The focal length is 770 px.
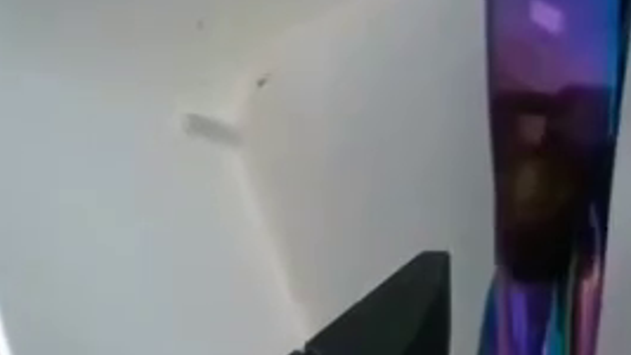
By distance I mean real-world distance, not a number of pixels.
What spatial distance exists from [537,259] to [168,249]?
8.9 centimetres

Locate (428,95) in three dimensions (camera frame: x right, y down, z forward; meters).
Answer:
(0.027, -0.019, 0.177)

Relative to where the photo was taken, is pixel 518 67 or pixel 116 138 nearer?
pixel 518 67

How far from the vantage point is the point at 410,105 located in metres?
0.18

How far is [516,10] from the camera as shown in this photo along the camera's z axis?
0.339 feet

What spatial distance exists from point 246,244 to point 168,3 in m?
0.06

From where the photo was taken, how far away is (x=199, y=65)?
19.4 cm

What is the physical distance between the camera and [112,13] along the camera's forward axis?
17.1cm

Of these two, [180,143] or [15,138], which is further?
[180,143]

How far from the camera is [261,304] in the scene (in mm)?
183

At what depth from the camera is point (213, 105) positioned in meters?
0.20

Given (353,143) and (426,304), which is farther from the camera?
(353,143)

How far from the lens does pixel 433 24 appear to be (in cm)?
17.9

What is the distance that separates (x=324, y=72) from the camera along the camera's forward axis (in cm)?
19.0

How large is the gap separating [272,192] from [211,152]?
0.71 inches

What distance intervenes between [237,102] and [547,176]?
0.348ft

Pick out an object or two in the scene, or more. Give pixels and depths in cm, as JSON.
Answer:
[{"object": "iridescent purple utensil", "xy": [532, 43], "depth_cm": 10.4}]

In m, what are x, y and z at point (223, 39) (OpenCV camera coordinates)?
(-0.021, -0.033, 0.192)
